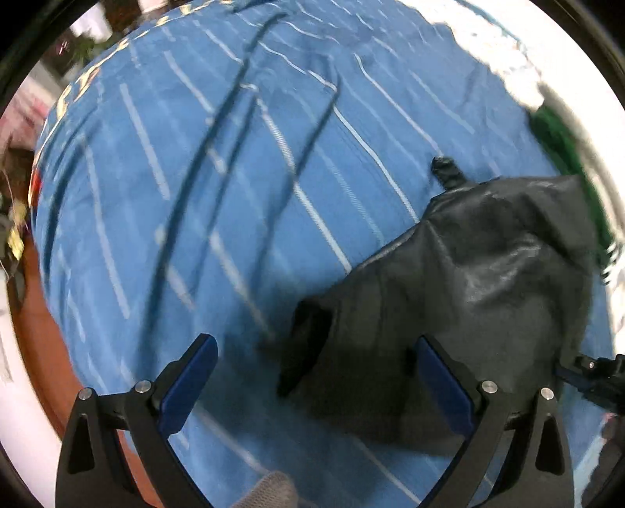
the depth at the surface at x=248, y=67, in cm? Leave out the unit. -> 19.6
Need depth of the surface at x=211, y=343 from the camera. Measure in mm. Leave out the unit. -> 102
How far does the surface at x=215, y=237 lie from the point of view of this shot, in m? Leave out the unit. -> 0.167
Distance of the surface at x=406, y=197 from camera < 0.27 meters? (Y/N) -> Y
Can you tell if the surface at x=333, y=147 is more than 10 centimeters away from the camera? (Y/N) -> Y
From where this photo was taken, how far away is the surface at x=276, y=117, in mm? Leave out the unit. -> 190
